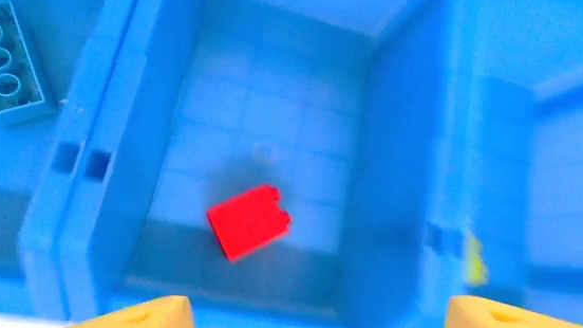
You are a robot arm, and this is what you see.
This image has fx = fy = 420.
Query: Swiping the blue brick at (x=7, y=62) toward the gripper: left or right, from the camera's view?
Result: Right.
Query: If a tool sweeps the red brick at (x=248, y=220) leftward in the camera image, does the red brick at (x=248, y=220) get closer to the blue brick at (x=7, y=62)?
Result: Yes.
Query: Treating the picture as a map oriented with north at the top, which is further south: the red brick at (x=248, y=220) or the blue brick at (x=7, y=62)?
Result: The red brick.
